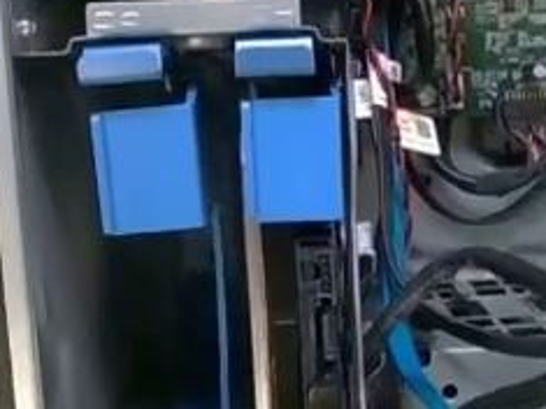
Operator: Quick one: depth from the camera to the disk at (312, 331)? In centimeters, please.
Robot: 20.5 centimeters.
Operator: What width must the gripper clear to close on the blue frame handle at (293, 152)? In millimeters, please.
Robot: 20 millimeters.
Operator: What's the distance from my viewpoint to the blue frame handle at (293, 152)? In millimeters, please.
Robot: 194 millimeters.
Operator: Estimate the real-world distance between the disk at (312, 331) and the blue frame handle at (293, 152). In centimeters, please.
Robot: 4.1 centimeters.
